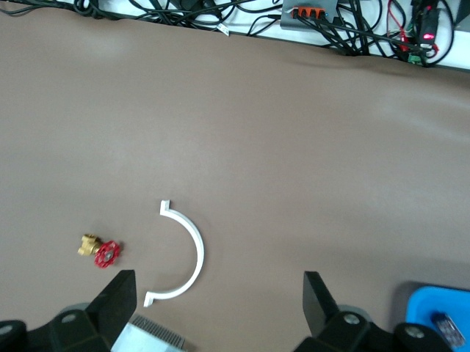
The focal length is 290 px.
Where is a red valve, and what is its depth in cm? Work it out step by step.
Pixel: (106, 254)
Opposite edges: (99, 266), (115, 242)
Size in the image = sqrt((115 - 99)^2 + (266 - 242)^2) = 29 px
Physical size: about 4.9 cm
Depth = focal length * physical size / size in the image = 290 * 4.9 / 29 = 49.0 cm
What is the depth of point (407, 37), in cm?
50.8
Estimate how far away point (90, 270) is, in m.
0.552
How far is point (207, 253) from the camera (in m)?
0.532
